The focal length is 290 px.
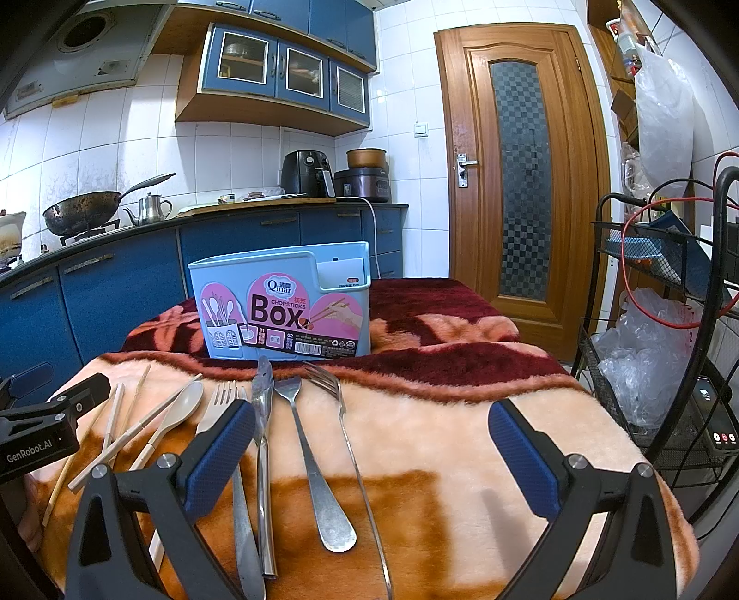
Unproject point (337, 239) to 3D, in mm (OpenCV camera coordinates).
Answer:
(-141, -347, 1173)

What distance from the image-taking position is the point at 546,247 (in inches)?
45.24

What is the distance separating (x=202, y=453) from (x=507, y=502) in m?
0.140

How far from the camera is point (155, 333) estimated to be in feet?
1.125

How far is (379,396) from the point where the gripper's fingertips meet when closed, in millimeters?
86

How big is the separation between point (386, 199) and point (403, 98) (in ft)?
2.201

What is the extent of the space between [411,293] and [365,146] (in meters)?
1.507

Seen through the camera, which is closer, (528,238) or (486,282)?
(528,238)

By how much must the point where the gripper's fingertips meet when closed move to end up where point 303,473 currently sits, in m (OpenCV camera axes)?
(-0.039, 0.051, 0.014)

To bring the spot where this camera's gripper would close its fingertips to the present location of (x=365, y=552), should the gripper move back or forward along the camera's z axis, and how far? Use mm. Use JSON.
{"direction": "back", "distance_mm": 34}

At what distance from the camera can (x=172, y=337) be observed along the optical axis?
333 millimetres

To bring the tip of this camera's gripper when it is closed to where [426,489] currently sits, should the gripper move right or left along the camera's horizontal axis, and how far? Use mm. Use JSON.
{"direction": "right", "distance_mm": 29}

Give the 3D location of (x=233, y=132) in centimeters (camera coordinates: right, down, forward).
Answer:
(-69.4, -95.3, 108.0)

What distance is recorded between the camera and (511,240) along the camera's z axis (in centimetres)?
122.5

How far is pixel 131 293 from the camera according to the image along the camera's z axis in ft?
1.798

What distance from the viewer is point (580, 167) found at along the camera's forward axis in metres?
0.910

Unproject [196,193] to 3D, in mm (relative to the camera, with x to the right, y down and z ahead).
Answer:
(-803, -586, 1033)

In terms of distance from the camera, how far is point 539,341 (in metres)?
1.299

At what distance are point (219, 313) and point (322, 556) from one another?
0.794 feet

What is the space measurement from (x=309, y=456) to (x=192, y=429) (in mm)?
96

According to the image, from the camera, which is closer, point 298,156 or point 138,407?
point 138,407

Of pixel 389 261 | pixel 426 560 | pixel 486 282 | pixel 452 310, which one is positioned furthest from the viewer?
pixel 389 261

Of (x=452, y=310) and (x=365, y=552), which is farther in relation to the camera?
(x=452, y=310)

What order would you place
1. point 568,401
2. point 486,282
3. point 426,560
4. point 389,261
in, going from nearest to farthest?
point 426,560 → point 568,401 → point 486,282 → point 389,261

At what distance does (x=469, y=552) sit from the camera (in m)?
0.089

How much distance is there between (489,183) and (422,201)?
0.422m

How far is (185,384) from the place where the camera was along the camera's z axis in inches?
8.62
